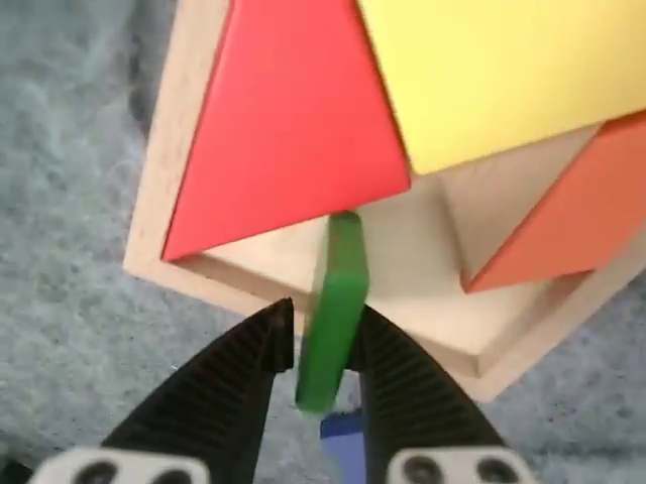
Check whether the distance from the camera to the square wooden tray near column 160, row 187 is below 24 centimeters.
yes
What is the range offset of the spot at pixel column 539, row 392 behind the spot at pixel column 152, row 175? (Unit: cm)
5 centimeters
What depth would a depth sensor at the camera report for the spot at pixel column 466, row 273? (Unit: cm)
12 centimeters
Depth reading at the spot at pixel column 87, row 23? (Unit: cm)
10 centimeters
